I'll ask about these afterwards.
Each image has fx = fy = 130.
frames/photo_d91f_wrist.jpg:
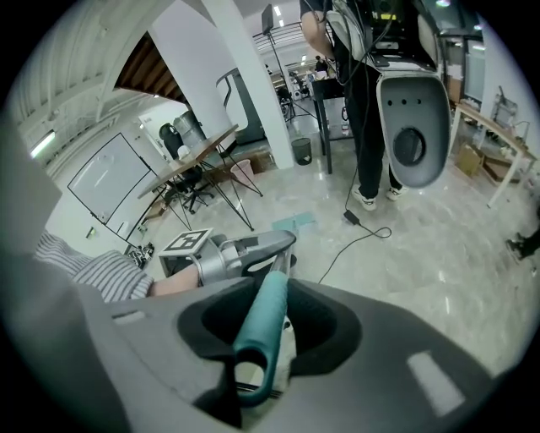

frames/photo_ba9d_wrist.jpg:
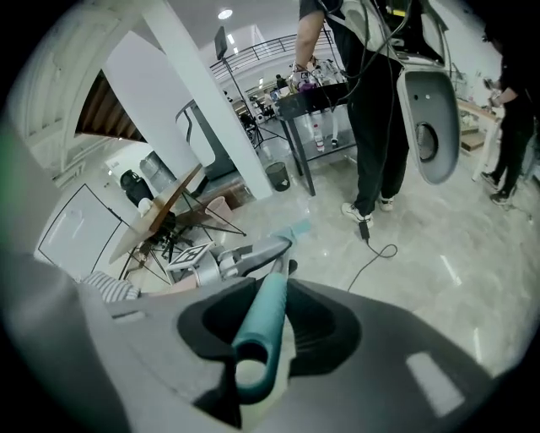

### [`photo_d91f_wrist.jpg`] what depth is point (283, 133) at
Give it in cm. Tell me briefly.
Somewhere near 124.0 centimetres.

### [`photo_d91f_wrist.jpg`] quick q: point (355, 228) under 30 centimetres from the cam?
no

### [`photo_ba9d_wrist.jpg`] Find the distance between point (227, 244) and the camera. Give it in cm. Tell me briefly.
About 121.7 centimetres.

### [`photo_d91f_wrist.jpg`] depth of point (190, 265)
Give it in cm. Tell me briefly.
Point (190, 265) sits about 12.1 centimetres away.

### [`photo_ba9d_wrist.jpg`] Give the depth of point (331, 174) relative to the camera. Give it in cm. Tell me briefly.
Close to 128.5 centimetres.

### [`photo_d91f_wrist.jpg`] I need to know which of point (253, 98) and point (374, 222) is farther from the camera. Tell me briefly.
point (253, 98)

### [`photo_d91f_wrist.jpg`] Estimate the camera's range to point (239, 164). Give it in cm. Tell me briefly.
About 158.6 centimetres from the camera.

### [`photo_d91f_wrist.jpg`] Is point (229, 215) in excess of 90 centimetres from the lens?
yes

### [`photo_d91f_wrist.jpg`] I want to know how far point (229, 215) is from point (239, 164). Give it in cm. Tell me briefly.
Around 71.6 centimetres.

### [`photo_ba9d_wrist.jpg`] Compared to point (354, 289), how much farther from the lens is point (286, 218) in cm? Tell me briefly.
Roughly 55.9 centimetres.

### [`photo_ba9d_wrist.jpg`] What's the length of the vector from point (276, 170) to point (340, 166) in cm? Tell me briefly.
I get 75.6 centimetres.

